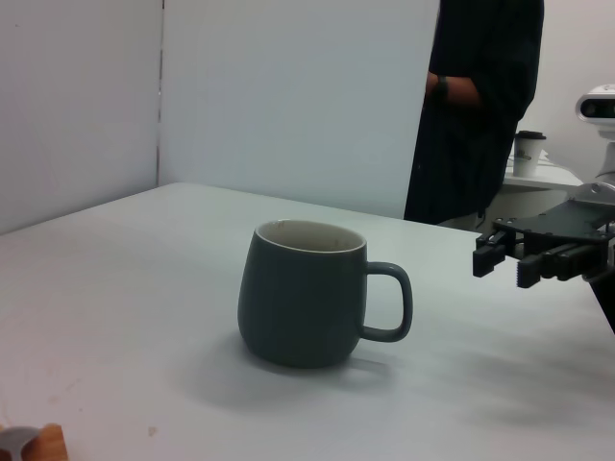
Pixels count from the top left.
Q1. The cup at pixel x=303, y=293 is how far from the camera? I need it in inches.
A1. about 15.4 inches

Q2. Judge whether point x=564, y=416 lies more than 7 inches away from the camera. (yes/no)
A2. yes

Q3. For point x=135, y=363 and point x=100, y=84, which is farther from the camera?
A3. point x=100, y=84

